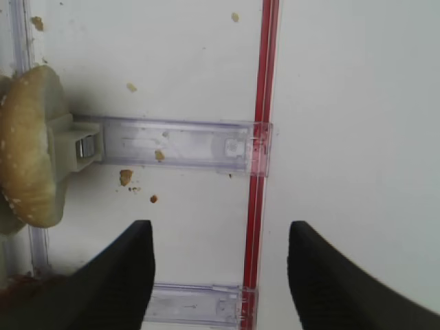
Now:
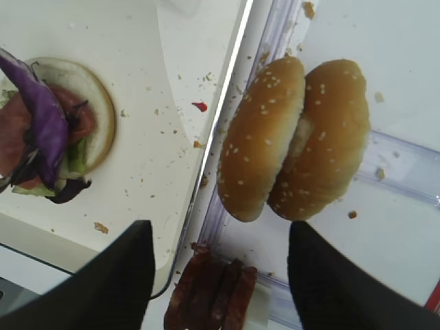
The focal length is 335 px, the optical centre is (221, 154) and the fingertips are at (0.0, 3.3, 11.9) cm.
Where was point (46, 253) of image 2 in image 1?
out of view
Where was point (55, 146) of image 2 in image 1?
out of view
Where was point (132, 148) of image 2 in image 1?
out of view
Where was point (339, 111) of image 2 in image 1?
[10, 118]
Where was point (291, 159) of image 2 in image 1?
out of view
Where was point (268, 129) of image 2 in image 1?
out of view
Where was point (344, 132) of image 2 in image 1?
[15, 136]
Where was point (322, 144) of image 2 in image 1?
[4, 153]
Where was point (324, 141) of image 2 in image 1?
[5, 149]
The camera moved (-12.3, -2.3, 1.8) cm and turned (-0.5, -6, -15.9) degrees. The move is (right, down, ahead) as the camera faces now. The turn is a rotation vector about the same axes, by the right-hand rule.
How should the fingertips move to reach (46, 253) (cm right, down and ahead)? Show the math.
Same point in image 1: out of view, so can't triangulate
Estimated depth ≈ 27.6 cm
Right of the camera ≈ -14.3 cm
Down from the camera ≈ 8.0 cm
Offset = (right, down, depth) - fingertips = (-14.3, 8.0, 27.6) - (0.0, 3.3, 11.9) = (-14.3, 4.7, 15.7) cm
Is that point where the fingertips would close? no
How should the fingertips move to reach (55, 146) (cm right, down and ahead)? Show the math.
Same point in image 1: out of view, so can't triangulate
Estimated depth ≈ 21.7 cm
Right of the camera = (x - centre x) * depth / focal length = (55 - 221) * 21.7 / 335 = -10.8 cm
Down from the camera = (y - centre y) * depth / focal length = (146 - 154) * 21.7 / 335 = -0.5 cm
Offset = (right, down, depth) - fingertips = (-10.8, -0.5, 21.7) - (0.0, 3.3, 11.9) = (-10.8, -3.8, 9.8) cm
Is that point where the fingertips would close? no
